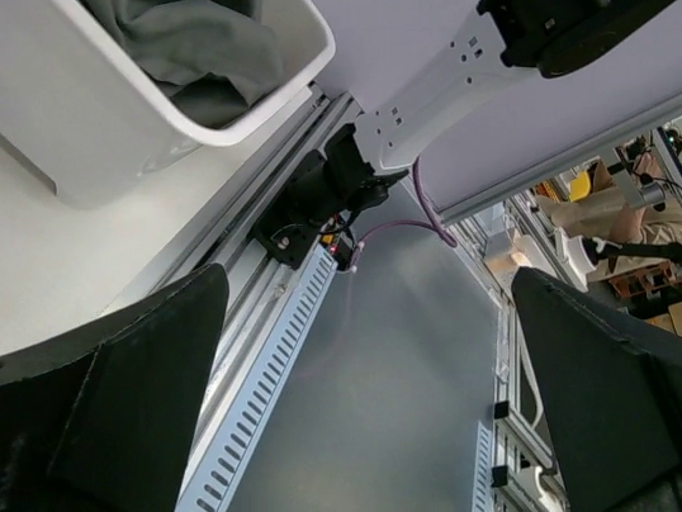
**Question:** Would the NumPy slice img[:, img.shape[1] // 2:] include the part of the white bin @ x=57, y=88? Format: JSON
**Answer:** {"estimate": "no"}

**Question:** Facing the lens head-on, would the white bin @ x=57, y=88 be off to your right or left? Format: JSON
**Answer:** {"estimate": "right"}

